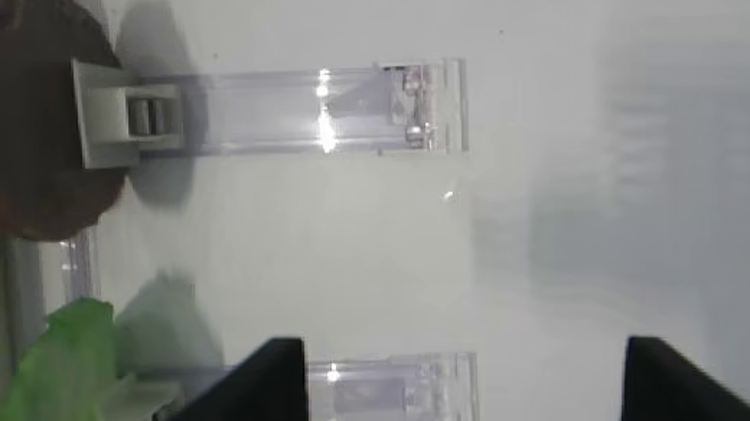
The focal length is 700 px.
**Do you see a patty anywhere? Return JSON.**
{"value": true}

